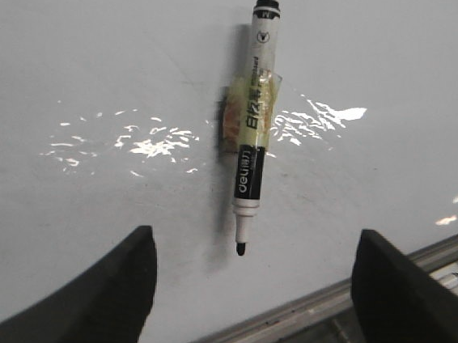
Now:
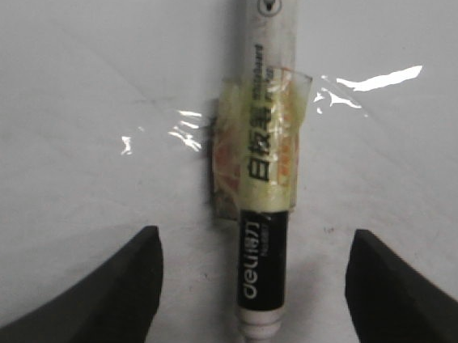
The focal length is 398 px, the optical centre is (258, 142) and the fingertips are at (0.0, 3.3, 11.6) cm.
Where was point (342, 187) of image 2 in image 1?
[293, 150]
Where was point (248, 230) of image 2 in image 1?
[244, 155]
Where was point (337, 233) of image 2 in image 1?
[289, 178]
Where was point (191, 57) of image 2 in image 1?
[215, 60]
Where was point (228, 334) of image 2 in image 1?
[222, 228]
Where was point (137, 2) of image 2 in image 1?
[188, 26]
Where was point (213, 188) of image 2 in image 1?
[221, 136]
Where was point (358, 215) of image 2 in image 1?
[302, 169]
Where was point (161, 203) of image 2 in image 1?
[190, 143]
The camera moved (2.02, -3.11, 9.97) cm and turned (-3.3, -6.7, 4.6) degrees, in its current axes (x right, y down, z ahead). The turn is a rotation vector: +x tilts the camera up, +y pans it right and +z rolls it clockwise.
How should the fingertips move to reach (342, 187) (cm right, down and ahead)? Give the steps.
Same point in image 1: (293, 150)
Lens distortion: small
Corrected for the turn = (293, 150) rotated by (3.3, 6.7, -4.6) degrees = (340, 122)
Shift in y = 122 - 187 = -65 px
Pixels from centre = 122 - 142 = -20 px
Depth = (focal length * move down - pixels from centre * move ahead) / shift = (398 * (-3.11) - (-20) * 9.97) / (-65) = (-1237.78 - (-199.4)) / (-65) = -1038.38 / (-65) = 16.0 cm
Right of the camera = (x - centre x) * depth / focal length = (342 - 258) * 16.0 / 398 = 3.4 cm
Down from the camera = (y - centre y) * depth / focal length = (187 - 142) * 16.0 / 398 = 1.8 cm
From the fingertips = (right, down, depth) - fingertips = (3.4, 1.8, 16.0) - (0.0, 3.3, 11.6) = (3.4, -1.5, 4.4) cm
Would closing now pinch that exact spot? no
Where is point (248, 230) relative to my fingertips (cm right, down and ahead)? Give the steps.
Same point in image 1: (244, 155)
Lens distortion: small
Corrected for the turn = (244, 155) rotated by (3.3, 6.7, -4.6) degrees = (291, 131)
Shift in y = 131 - 230 = -99 px
Pixels from centre = 131 - 142 = -11 px
Depth = (focal length * move down - pixels from centre * move ahead) / shift = (398 * (-3.11) - (-11) * 9.97) / (-99) = (-1237.78 - (-109.67)) / (-99) = -1128.11 / (-99) = 11.4 cm
Right of the camera = (x - centre x) * depth / focal length = (248 - 258) * 11.4 / 398 = -0.3 cm
Down from the camera = (y - centre y) * depth / focal length = (230 - 142) * 11.4 / 398 = 2.5 cm
From the fingertips = (right, down, depth) - fingertips = (-0.3, 2.5, 11.4) - (0.0, 3.3, 11.6) = (-0.3, -0.8, -0.2) cm
Would closing now pinch that exact spot? yes
